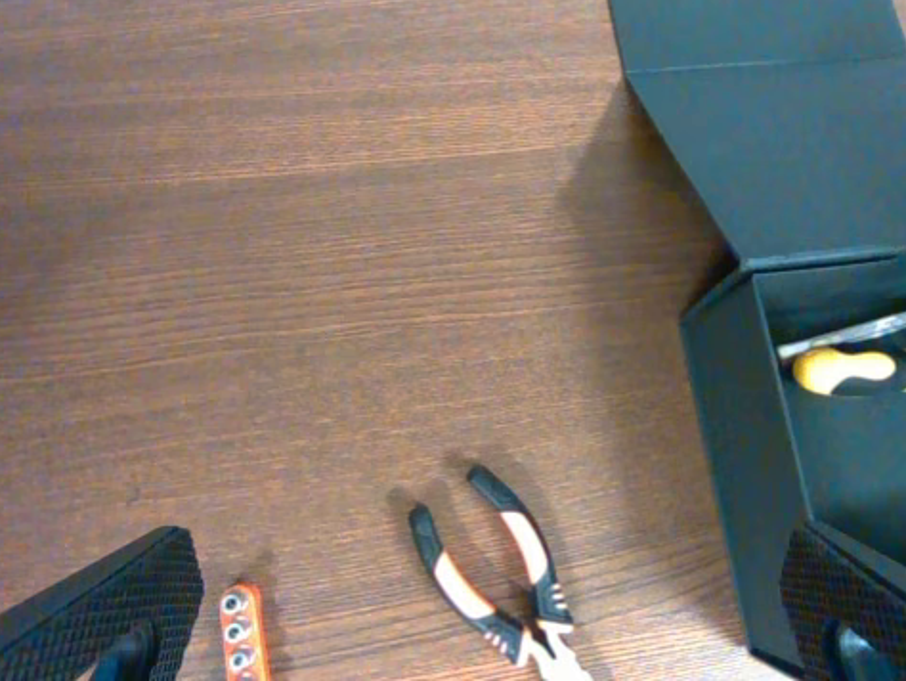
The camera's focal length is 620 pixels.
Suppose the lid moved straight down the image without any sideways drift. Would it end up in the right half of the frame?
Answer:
yes
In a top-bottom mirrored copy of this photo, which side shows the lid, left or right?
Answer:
right
